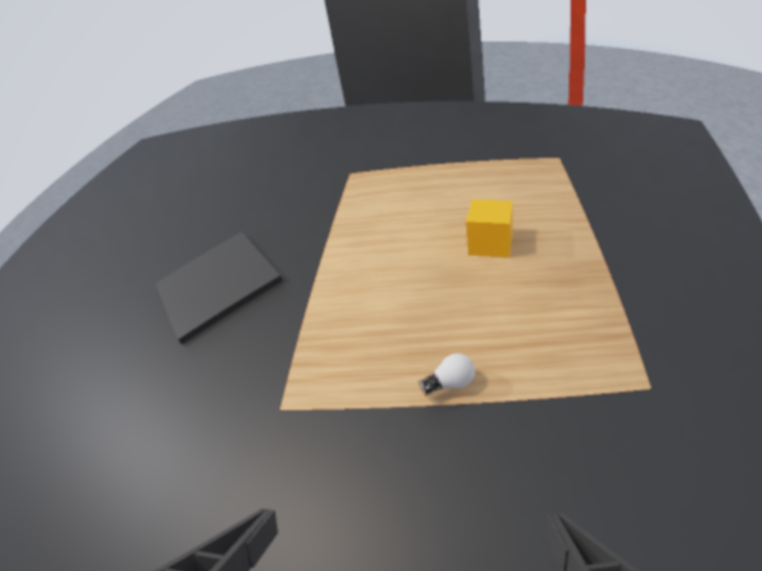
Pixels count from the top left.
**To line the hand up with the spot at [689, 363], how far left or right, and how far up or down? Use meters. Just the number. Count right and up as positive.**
(0.183, 0.022)

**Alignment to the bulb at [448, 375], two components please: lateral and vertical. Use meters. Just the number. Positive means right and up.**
(0.013, 0.018)

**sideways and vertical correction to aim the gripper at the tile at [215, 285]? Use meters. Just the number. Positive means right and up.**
(-0.203, 0.081)

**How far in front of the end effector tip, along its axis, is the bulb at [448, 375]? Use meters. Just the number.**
0.165

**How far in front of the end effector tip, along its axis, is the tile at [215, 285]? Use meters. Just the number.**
0.275

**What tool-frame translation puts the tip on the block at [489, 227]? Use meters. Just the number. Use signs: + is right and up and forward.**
(0.047, 0.125, 0.252)

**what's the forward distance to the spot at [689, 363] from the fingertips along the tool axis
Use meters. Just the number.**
0.173

